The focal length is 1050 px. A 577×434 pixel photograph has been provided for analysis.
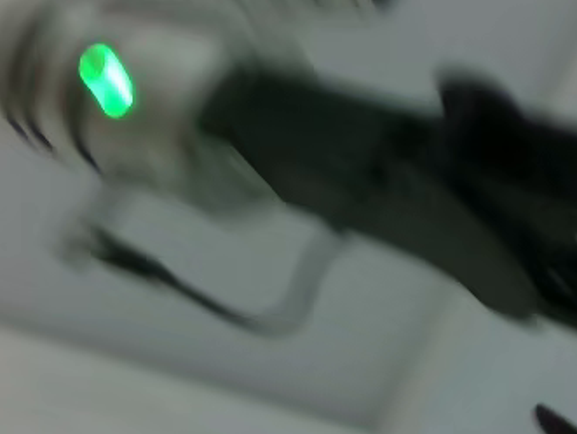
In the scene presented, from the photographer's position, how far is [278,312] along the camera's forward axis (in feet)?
2.491

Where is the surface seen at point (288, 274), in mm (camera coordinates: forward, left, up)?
(753, 0, -41)

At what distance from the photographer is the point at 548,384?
72.4 cm

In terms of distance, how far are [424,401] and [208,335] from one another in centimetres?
18.5

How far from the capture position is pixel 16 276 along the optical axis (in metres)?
0.690

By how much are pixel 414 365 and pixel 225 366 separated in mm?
157

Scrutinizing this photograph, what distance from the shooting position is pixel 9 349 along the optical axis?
678 millimetres

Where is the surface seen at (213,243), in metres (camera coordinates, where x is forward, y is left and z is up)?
(0.728, 0.052, -0.018)

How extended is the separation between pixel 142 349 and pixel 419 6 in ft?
0.998

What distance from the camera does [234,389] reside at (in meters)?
0.773

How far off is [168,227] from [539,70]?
0.969ft

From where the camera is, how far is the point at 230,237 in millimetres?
730

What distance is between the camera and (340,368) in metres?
0.786

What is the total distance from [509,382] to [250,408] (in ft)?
0.622

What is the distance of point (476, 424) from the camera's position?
2.503ft

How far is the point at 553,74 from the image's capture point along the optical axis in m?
0.783

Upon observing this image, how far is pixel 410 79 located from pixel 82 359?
298 millimetres

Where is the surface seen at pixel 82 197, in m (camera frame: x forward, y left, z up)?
(0.697, 0.134, 0.012)
